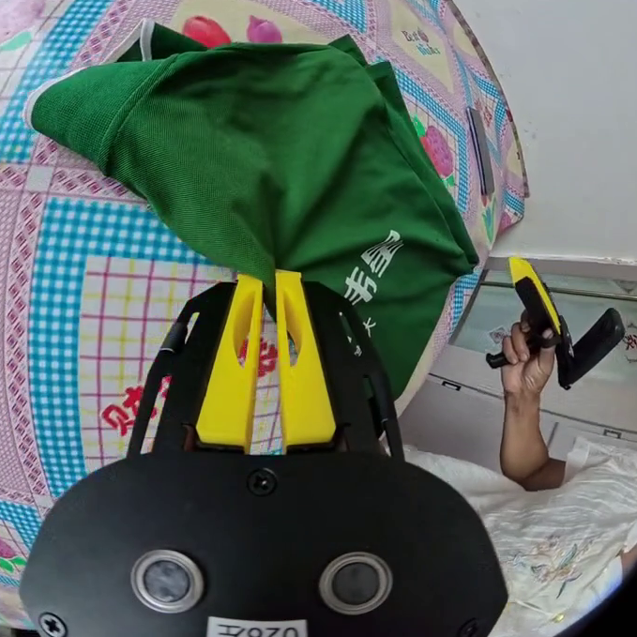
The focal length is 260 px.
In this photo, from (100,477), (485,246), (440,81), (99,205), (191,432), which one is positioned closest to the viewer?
(100,477)

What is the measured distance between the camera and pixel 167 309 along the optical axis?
0.146 meters

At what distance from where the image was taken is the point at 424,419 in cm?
195.4

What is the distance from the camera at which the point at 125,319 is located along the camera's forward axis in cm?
13.0

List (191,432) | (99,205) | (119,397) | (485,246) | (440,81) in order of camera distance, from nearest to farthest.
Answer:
(191,432)
(99,205)
(119,397)
(440,81)
(485,246)

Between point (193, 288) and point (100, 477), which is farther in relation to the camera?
point (193, 288)

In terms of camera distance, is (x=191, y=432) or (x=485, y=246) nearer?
(x=191, y=432)

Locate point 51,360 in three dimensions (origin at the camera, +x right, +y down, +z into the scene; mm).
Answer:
(-157, 33, 104)

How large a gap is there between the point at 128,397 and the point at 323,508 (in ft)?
0.500

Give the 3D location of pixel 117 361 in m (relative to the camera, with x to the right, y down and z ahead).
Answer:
(-0.121, 0.031, 0.131)

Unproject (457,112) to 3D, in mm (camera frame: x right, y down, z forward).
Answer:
(275, -356, 355)

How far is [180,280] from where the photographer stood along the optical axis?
0.147 meters

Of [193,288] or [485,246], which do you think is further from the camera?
[485,246]

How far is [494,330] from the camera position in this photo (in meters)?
2.352

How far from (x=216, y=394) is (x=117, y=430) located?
0.436ft

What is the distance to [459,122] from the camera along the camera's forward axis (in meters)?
0.358

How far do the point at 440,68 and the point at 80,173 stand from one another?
572 millimetres

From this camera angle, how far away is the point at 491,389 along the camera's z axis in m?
1.745

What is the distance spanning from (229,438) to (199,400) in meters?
0.014

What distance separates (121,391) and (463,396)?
221.7cm

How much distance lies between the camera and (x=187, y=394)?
0.227 ft

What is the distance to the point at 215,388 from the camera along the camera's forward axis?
7.3 cm

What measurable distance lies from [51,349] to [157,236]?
0.325ft
